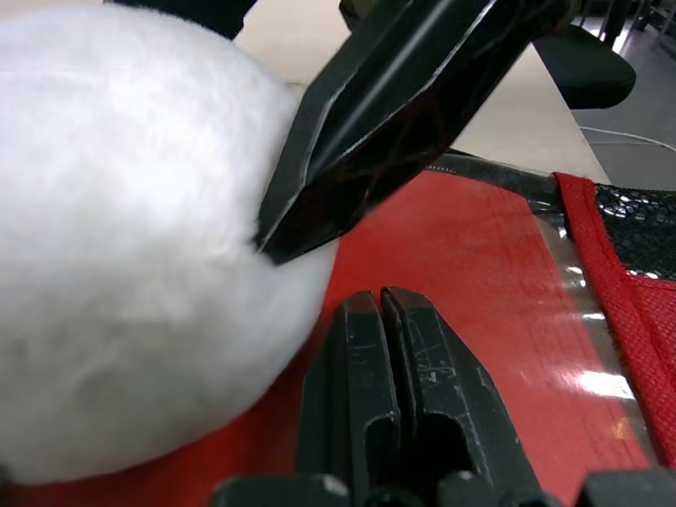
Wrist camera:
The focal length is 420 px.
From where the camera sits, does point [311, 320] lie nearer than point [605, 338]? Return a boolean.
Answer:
true
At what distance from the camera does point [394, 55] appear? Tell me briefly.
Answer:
Along the camera's viewing axis, point [394, 55] is 61 millimeters out.
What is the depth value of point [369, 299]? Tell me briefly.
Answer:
The camera is separated from point [369, 299] by 82 millimeters.
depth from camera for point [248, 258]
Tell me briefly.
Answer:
The distance from the camera to point [248, 258] is 63 millimeters.
